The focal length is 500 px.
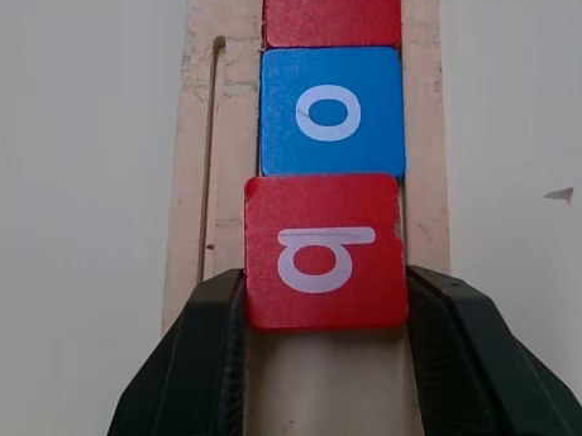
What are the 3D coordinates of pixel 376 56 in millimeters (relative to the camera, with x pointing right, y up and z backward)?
(20, 37, -117)

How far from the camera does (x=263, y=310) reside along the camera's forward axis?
0.299ft

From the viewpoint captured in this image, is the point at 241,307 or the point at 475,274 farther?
the point at 475,274

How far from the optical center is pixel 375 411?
0.10 m

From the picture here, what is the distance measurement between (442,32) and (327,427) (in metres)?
0.10

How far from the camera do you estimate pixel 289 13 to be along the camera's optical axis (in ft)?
0.40

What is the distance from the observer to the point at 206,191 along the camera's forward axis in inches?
4.64

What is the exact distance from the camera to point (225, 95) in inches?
4.82

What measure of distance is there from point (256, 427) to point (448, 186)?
0.232ft

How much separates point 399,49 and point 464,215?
4.2cm

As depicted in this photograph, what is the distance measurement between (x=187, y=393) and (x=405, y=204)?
0.234 feet

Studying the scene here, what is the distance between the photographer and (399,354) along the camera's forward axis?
105 millimetres

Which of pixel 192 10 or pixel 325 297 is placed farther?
pixel 192 10

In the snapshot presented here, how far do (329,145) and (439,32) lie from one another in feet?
0.14

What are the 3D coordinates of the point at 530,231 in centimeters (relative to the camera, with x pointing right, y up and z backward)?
(5.7, -0.3, -11.9)

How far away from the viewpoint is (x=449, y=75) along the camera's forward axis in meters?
0.13

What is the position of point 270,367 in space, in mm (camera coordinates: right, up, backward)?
(-4, -32, -104)

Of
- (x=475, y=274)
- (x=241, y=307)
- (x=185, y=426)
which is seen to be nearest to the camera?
(x=185, y=426)

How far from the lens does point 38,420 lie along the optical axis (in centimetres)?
11.4

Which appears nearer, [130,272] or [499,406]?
[499,406]

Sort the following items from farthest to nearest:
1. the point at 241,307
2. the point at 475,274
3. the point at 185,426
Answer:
the point at 475,274 > the point at 241,307 > the point at 185,426

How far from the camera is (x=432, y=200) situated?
116 mm
